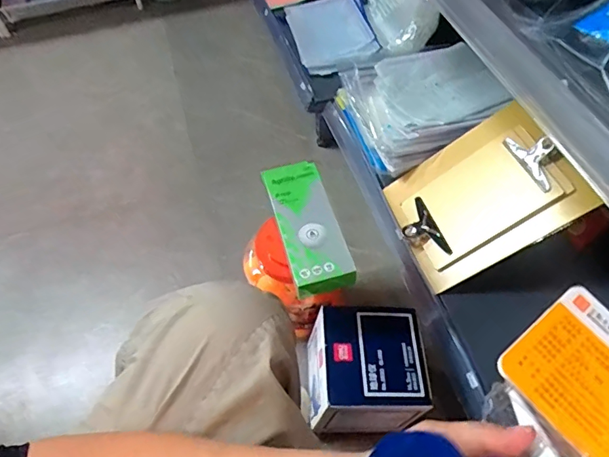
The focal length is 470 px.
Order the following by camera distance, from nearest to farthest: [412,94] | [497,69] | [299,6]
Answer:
1. [497,69]
2. [412,94]
3. [299,6]

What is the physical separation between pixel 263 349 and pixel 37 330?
2.539ft

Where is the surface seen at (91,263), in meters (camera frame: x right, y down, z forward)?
(-0.433, 0.072, 0.967)

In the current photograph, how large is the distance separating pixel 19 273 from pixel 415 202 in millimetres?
809

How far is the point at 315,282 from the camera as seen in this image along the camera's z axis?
62.1 centimetres

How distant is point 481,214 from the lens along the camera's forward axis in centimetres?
75.0

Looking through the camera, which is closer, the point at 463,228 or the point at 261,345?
the point at 261,345

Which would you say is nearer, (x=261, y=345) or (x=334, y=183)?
(x=261, y=345)

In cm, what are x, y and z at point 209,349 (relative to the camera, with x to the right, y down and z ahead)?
(-7.1, 9.1, 35.6)

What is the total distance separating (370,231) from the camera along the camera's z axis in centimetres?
96.1

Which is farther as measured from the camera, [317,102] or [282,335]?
[317,102]

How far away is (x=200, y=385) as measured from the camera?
351mm

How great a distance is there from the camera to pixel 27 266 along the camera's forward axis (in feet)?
3.233

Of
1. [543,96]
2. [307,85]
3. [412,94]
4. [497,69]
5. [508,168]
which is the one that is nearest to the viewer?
[543,96]

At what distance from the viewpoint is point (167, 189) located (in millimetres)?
1164

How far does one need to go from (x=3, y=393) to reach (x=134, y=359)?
0.650 m

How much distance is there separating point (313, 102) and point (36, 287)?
70.0cm

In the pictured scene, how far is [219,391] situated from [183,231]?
0.631 meters

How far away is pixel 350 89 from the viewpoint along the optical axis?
950 mm

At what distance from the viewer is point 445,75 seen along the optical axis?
3.090 ft

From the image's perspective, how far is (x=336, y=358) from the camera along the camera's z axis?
2.160ft

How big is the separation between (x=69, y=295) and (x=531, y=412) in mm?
926

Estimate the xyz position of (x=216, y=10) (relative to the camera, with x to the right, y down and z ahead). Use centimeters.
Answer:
(-25.7, -63.5, 137.9)
